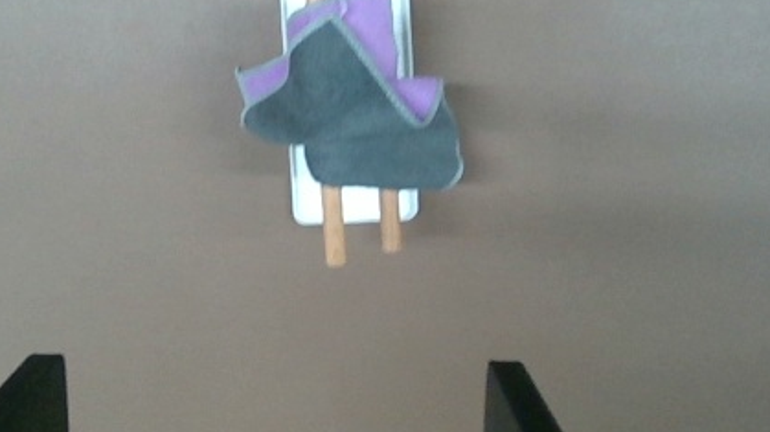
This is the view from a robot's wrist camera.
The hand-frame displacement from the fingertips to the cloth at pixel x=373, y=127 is 4 centimeters right, 4 centimeters up and 30 centimeters forward.
